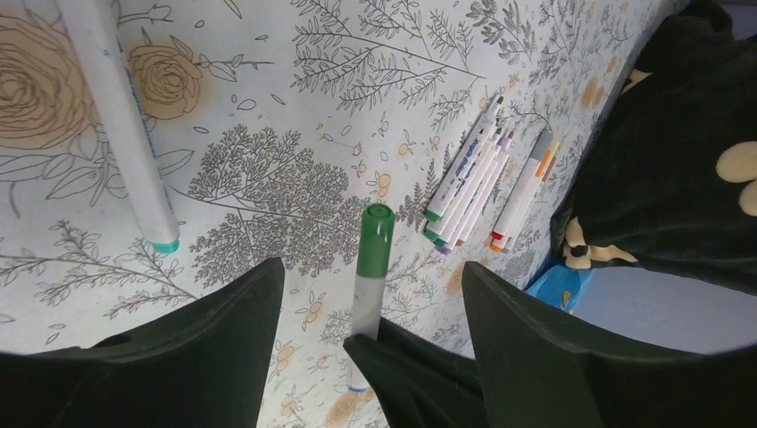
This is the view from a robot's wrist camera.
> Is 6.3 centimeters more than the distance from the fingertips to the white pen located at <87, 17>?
No
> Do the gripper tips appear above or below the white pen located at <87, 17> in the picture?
Below
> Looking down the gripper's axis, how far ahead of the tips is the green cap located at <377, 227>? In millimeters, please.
Approx. 8 millimeters
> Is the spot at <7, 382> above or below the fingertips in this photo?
Below
